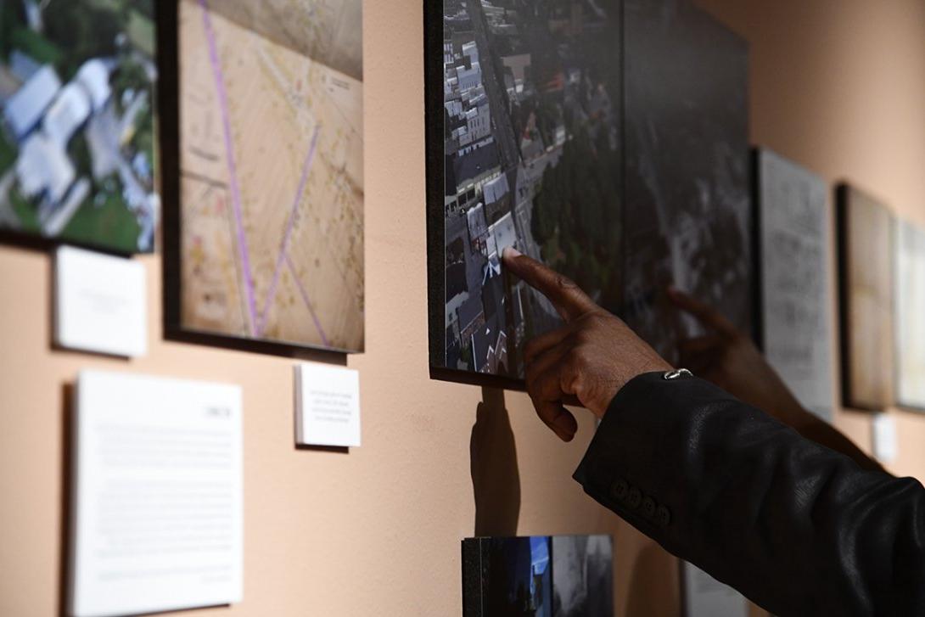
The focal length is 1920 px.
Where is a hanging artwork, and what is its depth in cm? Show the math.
Pixel: (866, 300)
Edges: (862, 193), (870, 409)
Span in the image = √((870 − 862)² + (409 − 193)²) = 216 px
True span ≈ 34.3 cm
Distance from the camera = focal length × true span / span in the image = 1920 × 34.3 / 216 = 304.9 cm
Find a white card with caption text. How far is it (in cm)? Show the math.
Pixel: (100, 304)
Edges: (65, 246), (132, 357)
Span in the image = √((132 − 65)² + (357 − 246)²) = 130 px
True span ≈ 9.7 cm
Distance from the camera = focal length × true span / span in the image = 1920 × 9.7 / 130 = 143.3 cm
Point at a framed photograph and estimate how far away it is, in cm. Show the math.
Pixel: (795, 277)
Edges: (777, 154), (810, 411)
Span in the image = √((810 − 777)² + (411 − 154)²) = 259 px
True span ≈ 37.0 cm
Distance from the camera = focal length × true span / span in the image = 1920 × 37.0 / 259 = 274.3 cm
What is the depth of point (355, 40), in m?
1.734
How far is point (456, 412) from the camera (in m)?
1.849
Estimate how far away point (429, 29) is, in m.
1.839
